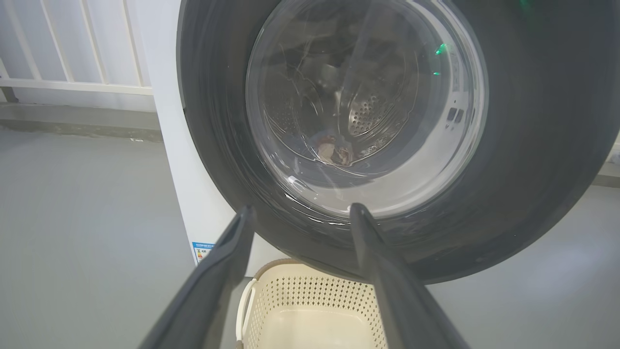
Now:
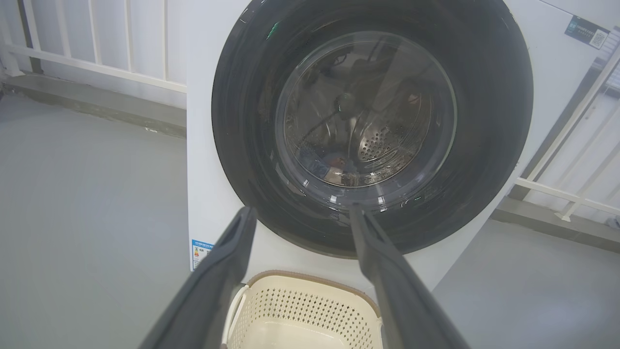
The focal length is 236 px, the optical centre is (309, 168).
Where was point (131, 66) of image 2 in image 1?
[104, 78]
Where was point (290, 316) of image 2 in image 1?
[305, 301]
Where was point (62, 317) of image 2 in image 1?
[78, 339]
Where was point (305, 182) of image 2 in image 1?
[295, 166]
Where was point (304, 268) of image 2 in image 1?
hidden
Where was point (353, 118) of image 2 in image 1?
[338, 91]
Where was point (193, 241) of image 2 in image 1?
[194, 243]
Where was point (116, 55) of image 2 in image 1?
[87, 69]
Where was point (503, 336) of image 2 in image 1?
[520, 287]
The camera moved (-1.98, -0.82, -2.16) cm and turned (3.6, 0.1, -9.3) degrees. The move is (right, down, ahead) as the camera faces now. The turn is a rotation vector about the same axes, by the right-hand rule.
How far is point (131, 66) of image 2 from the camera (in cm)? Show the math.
Same point in image 1: (104, 78)
Lens distortion: too large to triangulate
Depth ≈ 99.3 cm
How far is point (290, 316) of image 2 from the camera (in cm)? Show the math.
Same point in image 1: (305, 301)
Lens distortion: small
Corrected for the turn = (305, 301) rotated by (-3.6, -0.1, 9.3) degrees = (281, 319)
Disparity in x = 281 − 290 = -9 px, too small to triangulate
Depth ≈ 54.2 cm
